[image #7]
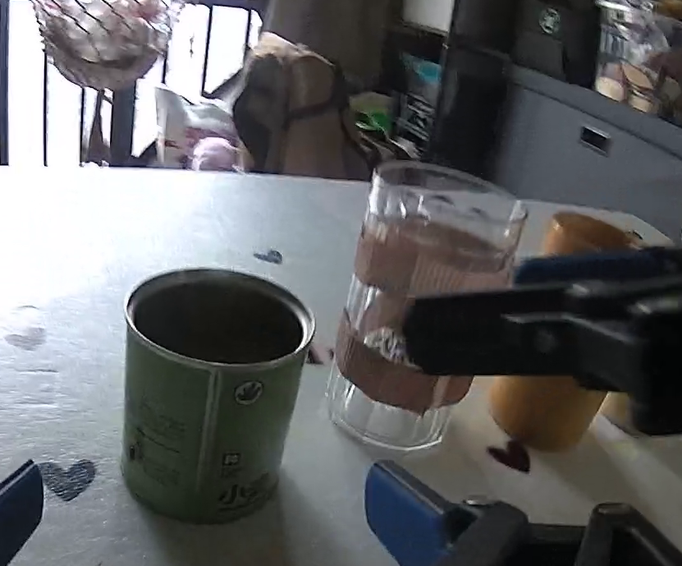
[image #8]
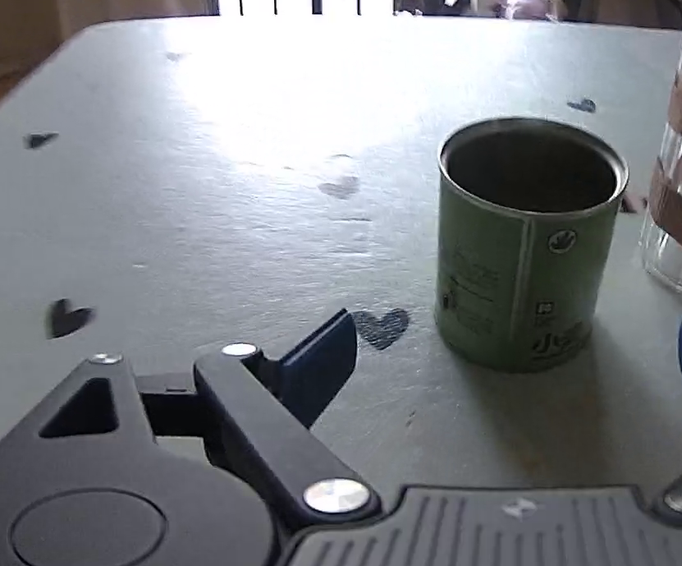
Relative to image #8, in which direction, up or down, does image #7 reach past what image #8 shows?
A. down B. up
B
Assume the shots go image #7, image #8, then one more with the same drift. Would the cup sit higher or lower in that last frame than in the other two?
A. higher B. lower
A
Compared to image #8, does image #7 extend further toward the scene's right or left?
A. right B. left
A
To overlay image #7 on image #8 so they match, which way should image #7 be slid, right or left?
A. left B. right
B
